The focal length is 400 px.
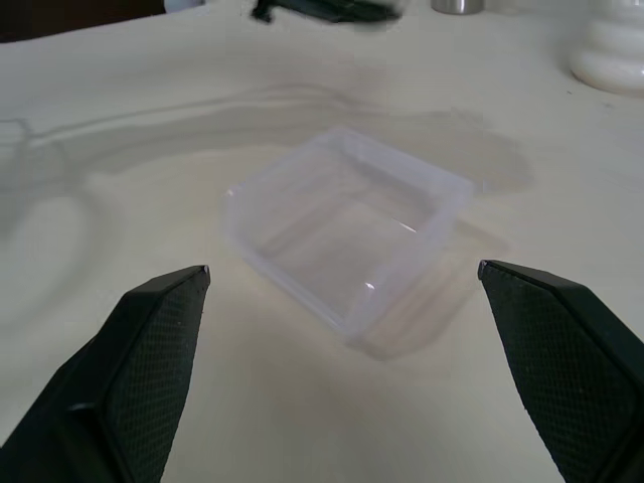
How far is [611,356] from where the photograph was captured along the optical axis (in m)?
0.06

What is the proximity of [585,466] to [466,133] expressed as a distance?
0.31 metres

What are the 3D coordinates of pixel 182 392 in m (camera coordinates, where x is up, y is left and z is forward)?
(-0.032, 0.027, 0.081)

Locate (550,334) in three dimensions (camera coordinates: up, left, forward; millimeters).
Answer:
(-18, -44, 74)

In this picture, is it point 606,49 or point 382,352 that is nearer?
point 382,352

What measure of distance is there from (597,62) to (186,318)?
45.0 centimetres

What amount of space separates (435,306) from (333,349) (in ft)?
0.20

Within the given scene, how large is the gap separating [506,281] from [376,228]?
0.558 ft

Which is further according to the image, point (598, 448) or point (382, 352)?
point (382, 352)

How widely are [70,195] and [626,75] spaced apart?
19.41 inches

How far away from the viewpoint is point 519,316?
3.34 inches

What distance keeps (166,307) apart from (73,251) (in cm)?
22.3

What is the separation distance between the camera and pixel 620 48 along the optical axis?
1.178 feet

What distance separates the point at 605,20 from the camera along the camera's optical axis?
36.0 cm

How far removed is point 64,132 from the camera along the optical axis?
368mm

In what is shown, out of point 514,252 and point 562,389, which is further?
point 514,252

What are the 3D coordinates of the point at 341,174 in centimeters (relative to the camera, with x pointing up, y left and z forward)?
(4.7, -1.9, 30.1)

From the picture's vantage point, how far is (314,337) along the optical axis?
20.1 centimetres

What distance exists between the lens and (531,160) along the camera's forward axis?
11.99 inches

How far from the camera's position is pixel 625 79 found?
1.208ft

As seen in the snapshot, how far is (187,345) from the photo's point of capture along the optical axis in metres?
0.09

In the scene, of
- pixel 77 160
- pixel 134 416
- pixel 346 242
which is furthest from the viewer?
pixel 77 160

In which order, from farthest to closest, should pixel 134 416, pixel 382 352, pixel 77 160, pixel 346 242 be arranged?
pixel 77 160
pixel 346 242
pixel 382 352
pixel 134 416
